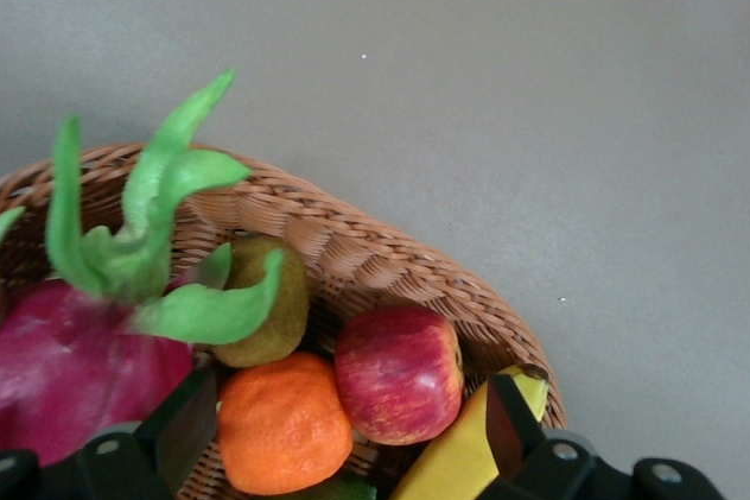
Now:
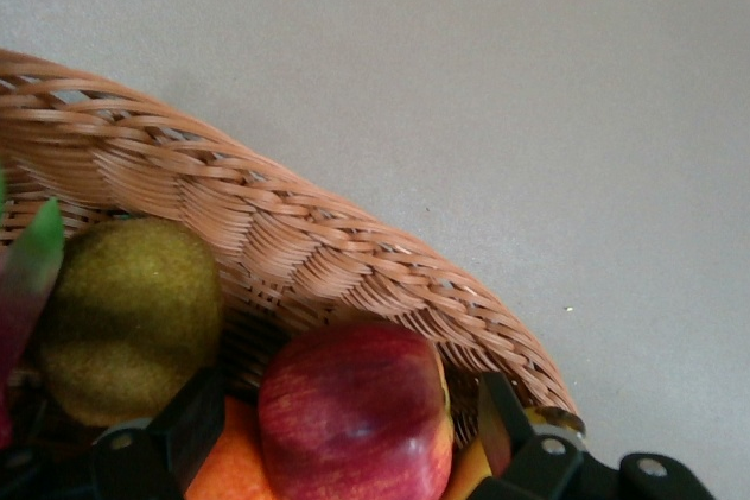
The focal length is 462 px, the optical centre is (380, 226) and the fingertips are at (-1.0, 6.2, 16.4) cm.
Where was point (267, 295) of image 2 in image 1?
[335, 286]
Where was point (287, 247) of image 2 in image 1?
[352, 255]
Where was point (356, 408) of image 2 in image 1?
[397, 358]
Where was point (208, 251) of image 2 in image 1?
[299, 257]
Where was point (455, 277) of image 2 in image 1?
[464, 276]
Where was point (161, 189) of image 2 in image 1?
[272, 218]
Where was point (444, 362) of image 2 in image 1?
[458, 334]
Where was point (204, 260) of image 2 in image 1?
[299, 264]
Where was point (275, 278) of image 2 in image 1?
[341, 274]
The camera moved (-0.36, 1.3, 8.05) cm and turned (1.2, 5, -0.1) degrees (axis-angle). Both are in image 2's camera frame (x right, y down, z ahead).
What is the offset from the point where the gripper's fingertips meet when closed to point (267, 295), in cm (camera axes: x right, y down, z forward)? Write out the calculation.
Same point in image 1: (335, 286)
Lens distortion: small
Corrected for the turn = (335, 286) rotated by (-1.2, -5, 0.1) degrees = (294, 297)
Shift in x = 294 - 267 = 27 px
Pixels from centre = 294 - 380 = -86 px
Depth = (focal length * move right - pixels from centre * move ahead) / shift = (462 * (-0.36) - (-86) * 8.05) / 27 = (-166.32 - (-692.3)) / 27 = 525.98 / 27 = 19.5 cm
Right of the camera = (x - centre x) * depth / focal length = (267 - 380) * 19.5 / 462 = -4.8 cm
Down from the camera = (y - centre y) * depth / focal length = (295 - 226) * 19.5 / 462 = 2.9 cm
Offset = (right, down, depth) - fingertips = (-4.8, 2.9, 19.5) - (-1.0, 6.2, 16.4) = (-3.8, -3.3, 3.1) cm
Between the fingers? no
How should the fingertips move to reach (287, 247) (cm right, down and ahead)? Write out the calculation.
Same point in image 1: (352, 255)
Lens distortion: small
Corrected for the turn = (352, 255) rotated by (-1.2, -5, 0.1) degrees = (311, 265)
Shift in x = 311 - 287 = 24 px
Pixels from centre = 311 - 380 = -69 px
Depth = (focal length * move right - pixels from centre * move ahead) / shift = (462 * (-0.36) - (-69) * 8.05) / 24 = (-166.32 - (-555.45)) / 24 = 389.13 / 24 = 16.2 cm
Right of the camera = (x - centre x) * depth / focal length = (287 - 380) * 16.2 / 462 = -3.3 cm
Down from the camera = (y - centre y) * depth / focal length = (247 - 226) * 16.2 / 462 = 0.7 cm
Offset = (right, down, depth) - fingertips = (-3.3, 0.7, 16.2) - (-1.0, 6.2, 16.4) = (-2.3, -5.5, -0.2) cm
Between the fingers? no
